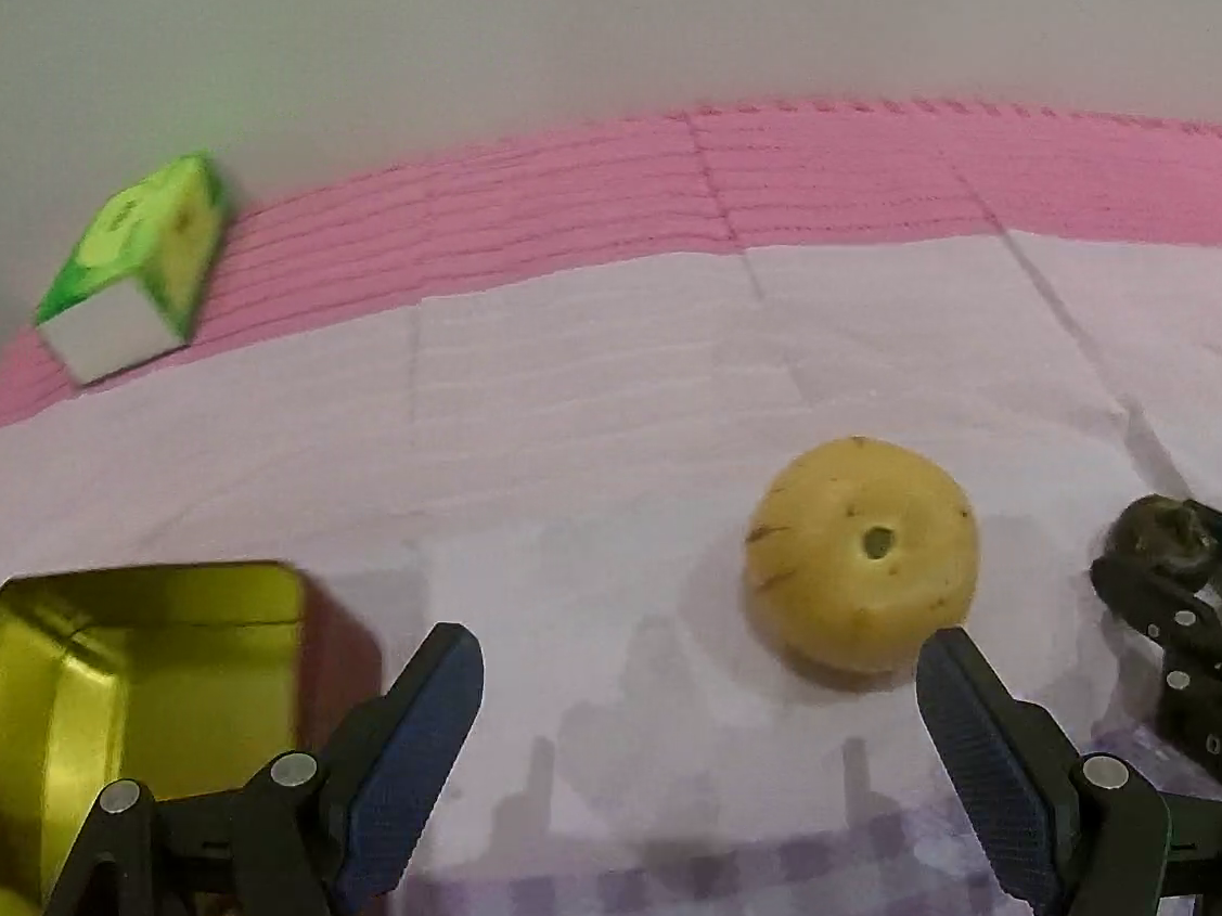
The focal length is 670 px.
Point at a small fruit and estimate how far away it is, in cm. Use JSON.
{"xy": [859, 553], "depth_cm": 16.8}
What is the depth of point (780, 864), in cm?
15.8
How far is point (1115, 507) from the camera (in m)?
0.221
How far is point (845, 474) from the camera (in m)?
0.175
